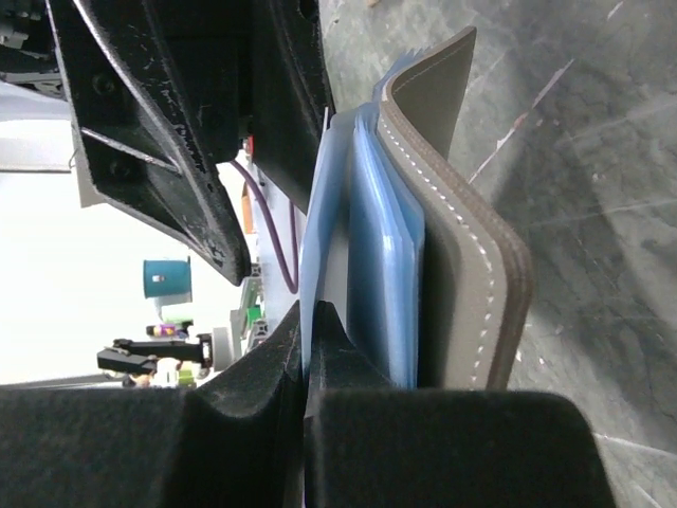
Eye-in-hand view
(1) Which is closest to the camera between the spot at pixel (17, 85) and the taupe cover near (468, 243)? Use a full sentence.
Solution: Between the spot at pixel (17, 85) and the taupe cover near (468, 243), the lens is nearest to the taupe cover near (468, 243).
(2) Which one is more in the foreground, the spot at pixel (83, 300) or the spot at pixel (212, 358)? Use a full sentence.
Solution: Comparing the spot at pixel (83, 300) and the spot at pixel (212, 358), the smaller distance from the camera belongs to the spot at pixel (212, 358).
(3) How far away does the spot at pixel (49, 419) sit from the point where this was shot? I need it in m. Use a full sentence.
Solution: The spot at pixel (49, 419) appears at a camera distance of 0.032 m.
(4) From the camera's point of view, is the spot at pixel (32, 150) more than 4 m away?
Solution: No
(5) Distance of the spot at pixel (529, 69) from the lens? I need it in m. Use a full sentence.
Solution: The depth of the spot at pixel (529, 69) is 0.188 m.
